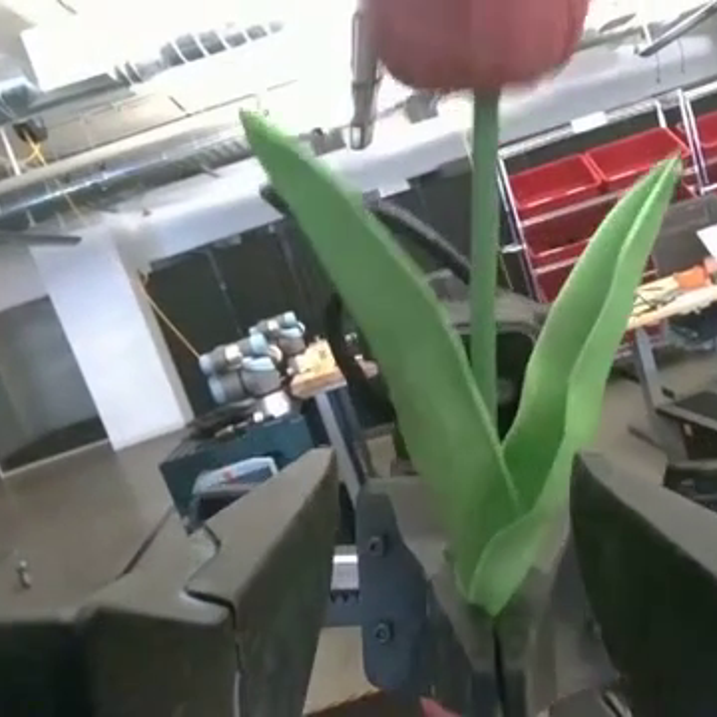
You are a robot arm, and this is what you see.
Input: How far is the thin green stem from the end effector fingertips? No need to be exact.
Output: The thin green stem is 6 cm away.
